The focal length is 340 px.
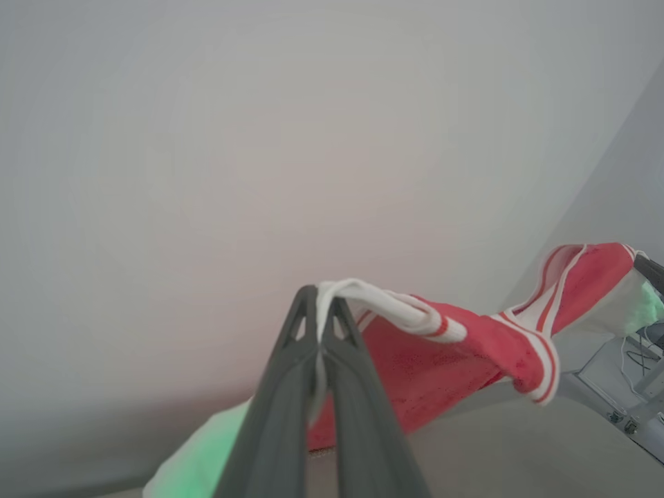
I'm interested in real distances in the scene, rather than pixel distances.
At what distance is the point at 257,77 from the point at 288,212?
0.384 ft

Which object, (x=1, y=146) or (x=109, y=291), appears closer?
(x=1, y=146)

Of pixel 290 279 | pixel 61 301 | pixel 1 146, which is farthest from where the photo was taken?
pixel 290 279

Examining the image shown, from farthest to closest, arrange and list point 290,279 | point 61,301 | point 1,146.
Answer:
point 290,279 > point 61,301 > point 1,146

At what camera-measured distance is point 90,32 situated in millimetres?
209

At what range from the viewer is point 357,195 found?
0.338 metres

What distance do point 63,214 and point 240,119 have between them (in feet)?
0.487

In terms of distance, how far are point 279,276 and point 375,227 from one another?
0.115 meters

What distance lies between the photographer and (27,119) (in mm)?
210

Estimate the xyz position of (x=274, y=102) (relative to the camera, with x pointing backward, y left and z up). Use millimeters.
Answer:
(-264, 46, 115)

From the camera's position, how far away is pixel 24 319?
0.269 m

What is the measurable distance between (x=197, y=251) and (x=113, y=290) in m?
0.076

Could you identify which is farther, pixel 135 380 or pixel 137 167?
pixel 135 380

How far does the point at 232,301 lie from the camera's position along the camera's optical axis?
34.0cm

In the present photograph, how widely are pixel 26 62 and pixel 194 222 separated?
15.0cm

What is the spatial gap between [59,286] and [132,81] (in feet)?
0.570

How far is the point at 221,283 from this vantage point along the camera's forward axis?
1.064ft

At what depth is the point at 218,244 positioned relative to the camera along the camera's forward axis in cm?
30.3

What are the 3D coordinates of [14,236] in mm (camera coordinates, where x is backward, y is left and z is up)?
(-238, 234, 9)

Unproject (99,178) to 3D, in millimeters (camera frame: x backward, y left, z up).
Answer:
(-238, 168, 51)

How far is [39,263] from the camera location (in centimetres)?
25.1

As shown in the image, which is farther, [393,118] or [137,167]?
[393,118]

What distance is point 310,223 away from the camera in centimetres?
33.1
